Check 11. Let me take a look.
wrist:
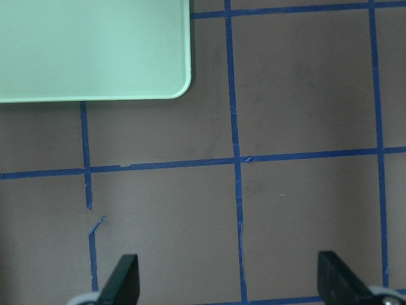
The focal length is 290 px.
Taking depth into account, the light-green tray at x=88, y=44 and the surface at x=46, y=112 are 12.8 centimetres apart.
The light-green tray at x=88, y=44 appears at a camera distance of 47.2 centimetres.
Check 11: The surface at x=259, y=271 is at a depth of 48.8 centimetres.
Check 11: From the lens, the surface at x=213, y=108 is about 48.1 centimetres away.
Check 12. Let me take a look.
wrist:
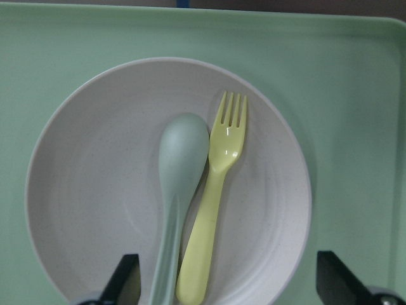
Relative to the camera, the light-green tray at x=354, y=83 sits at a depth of 22.6 centimetres.
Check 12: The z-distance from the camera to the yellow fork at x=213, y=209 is 21.6 centimetres.
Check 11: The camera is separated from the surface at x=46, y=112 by 47.5 centimetres.
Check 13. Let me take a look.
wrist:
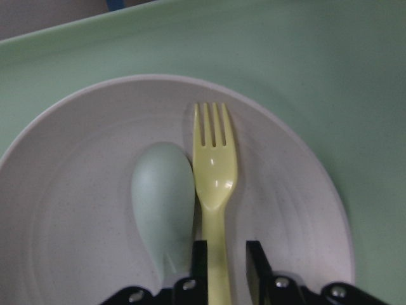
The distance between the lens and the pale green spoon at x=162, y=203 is 15.8 centimetres.
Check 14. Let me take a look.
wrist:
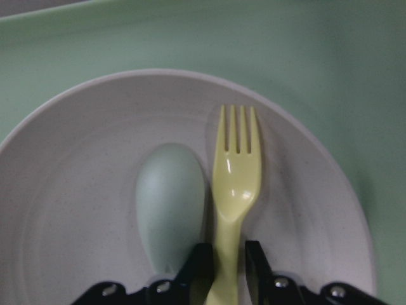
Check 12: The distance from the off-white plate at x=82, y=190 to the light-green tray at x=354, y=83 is 22.6 centimetres.
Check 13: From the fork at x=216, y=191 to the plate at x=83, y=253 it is 9.2 centimetres.
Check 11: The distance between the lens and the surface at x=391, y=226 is 49.1 centimetres.
